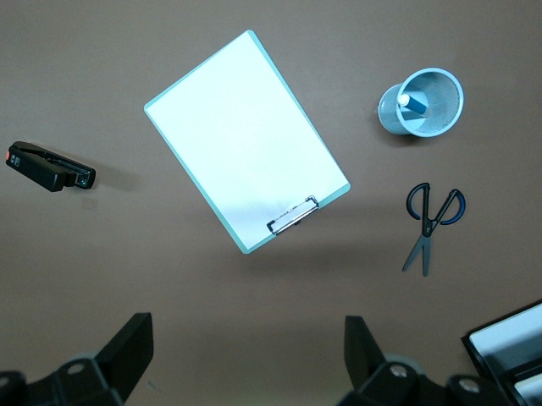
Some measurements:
The alignment correction needed for the white clipboard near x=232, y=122 in the gripper's frame is 0.053 m left and 0.152 m up.
Along where the gripper points, the separation between its tips and the white clipboard is 0.404 m.
